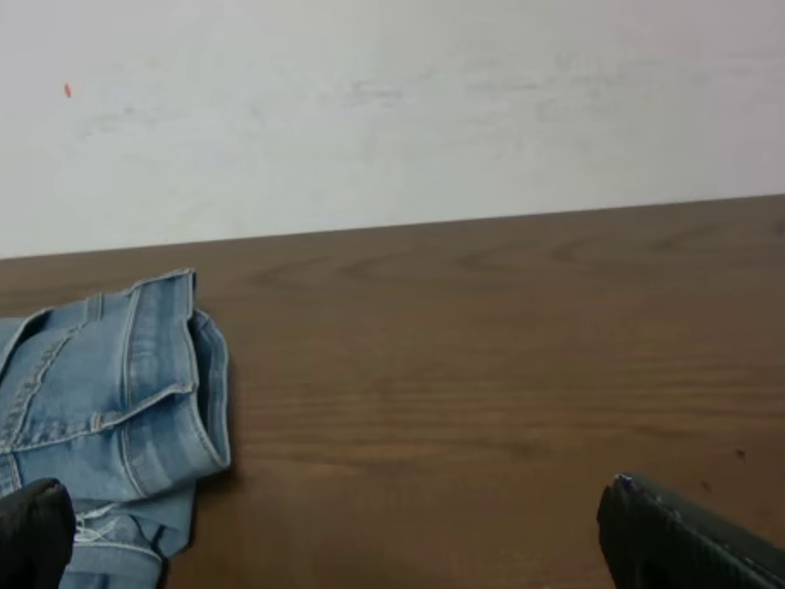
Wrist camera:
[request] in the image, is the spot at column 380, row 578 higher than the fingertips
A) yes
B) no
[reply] B) no
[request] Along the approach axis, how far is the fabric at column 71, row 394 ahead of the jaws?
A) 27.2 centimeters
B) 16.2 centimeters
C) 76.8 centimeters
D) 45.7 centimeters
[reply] B) 16.2 centimeters
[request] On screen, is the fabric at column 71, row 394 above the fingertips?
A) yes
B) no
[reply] A) yes
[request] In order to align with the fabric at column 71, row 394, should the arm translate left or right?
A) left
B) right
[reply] A) left
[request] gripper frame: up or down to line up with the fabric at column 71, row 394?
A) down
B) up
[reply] A) down
